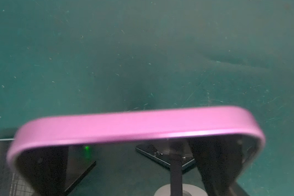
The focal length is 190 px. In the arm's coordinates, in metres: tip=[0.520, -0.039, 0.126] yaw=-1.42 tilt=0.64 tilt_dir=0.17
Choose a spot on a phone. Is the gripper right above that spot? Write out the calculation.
Phone: at (134, 126)
Going straight down, the gripper lands at: (136, 139)
Offset right in the image ≈ -0.001 m
Offset up in the image ≈ 0.028 m
Image right, in the arm's axes = (cos(yaw), sin(yaw)) = (cos(-1.42), sin(-1.42)) = (0.150, -0.989)
Image up, in the arm's axes = (-sin(yaw), cos(yaw)) = (0.989, 0.150)
Move = offset right × image right + offset up × image up = -0.001 × (0.150, -0.989) + 0.028 × (0.989, 0.150) = (0.028, 0.005) m
Goal = tip + move = (0.520, -0.039) + (0.028, 0.005) = (0.548, -0.034) m
Distance to move = √(0.028² + 0.005²) = 0.028 m
Lined up (within 0.02 m)? 0.028 ≥ 0.02, so no
